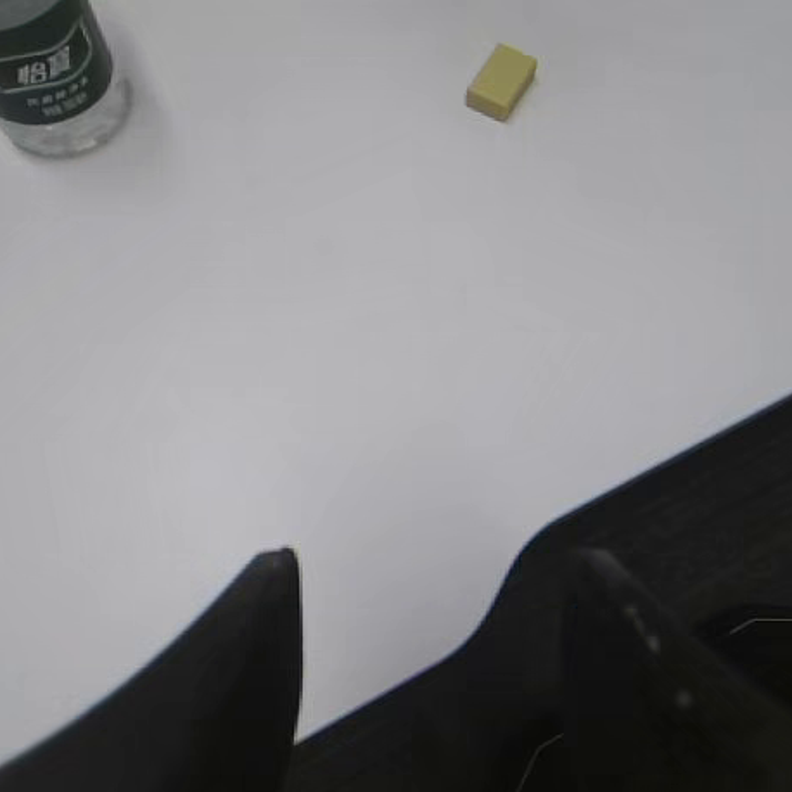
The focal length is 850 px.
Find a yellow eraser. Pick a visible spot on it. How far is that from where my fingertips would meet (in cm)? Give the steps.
Where the fingertips would meet: pixel (431, 637), depth ≈ 12.0 cm
Yellow eraser: pixel (502, 82), depth ≈ 38.5 cm
Ahead = object depth - fingertip depth = 38.5 - 12.0 = 26.5 cm
Right of the fingertips ≈ 3.8 cm
Down from the fingertips ≈ -17.2 cm
Distance = √(ahead² + right² + down²) = √(26.5² + 3.8² + (-17.2)²) = 31.8 cm
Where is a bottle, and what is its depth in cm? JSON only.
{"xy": [33, 56], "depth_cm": 32.1}
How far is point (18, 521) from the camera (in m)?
0.314
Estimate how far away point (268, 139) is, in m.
0.383
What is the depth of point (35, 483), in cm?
32.0
